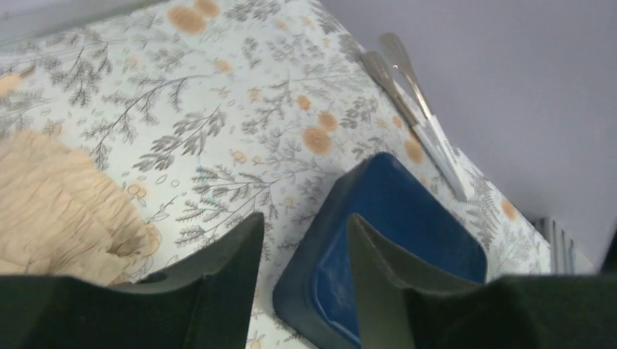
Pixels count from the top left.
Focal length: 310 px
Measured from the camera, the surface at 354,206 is 11 inches away.
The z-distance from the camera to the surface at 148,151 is 11 inches.
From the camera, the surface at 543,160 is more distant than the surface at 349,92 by 5 inches.
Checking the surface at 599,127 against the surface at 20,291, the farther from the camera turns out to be the surface at 599,127.
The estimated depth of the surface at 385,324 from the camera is 4 inches.
